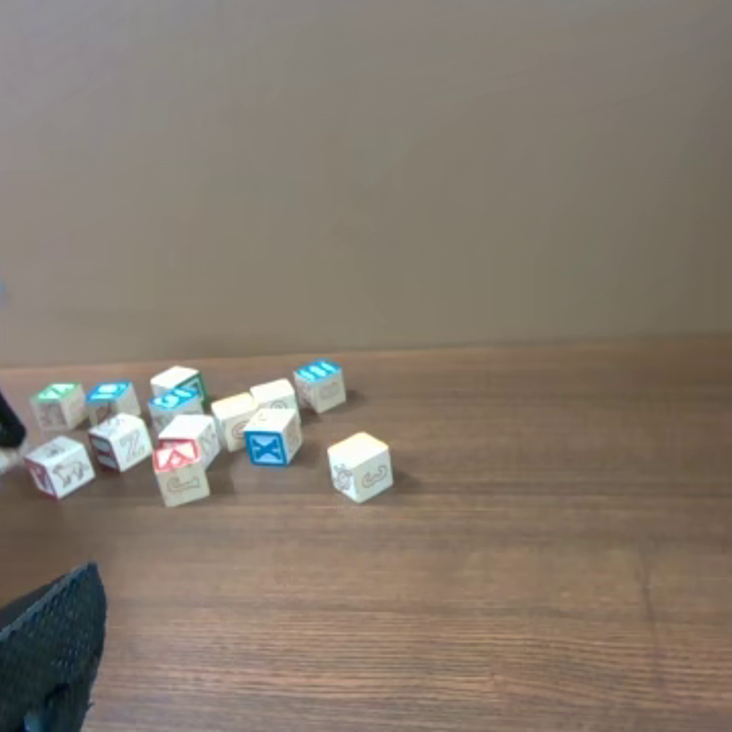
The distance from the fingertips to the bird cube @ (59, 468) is 43.9 cm.
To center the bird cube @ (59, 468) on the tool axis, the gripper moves 25.3 cm to the left and 18.3 cm down.
